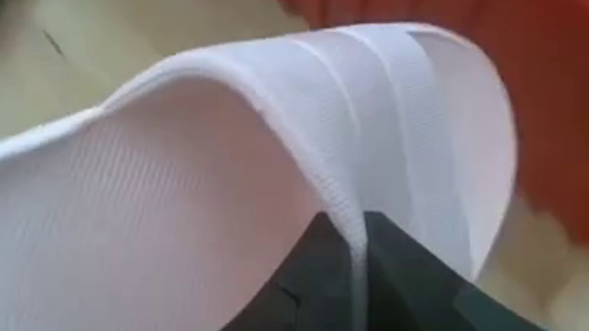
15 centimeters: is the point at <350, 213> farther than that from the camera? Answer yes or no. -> No
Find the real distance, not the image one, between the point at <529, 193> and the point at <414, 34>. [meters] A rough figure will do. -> 0.22 meters
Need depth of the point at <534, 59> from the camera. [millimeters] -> 229 millimeters
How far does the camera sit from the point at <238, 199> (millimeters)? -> 143 millimeters
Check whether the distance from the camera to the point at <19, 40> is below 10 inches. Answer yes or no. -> No
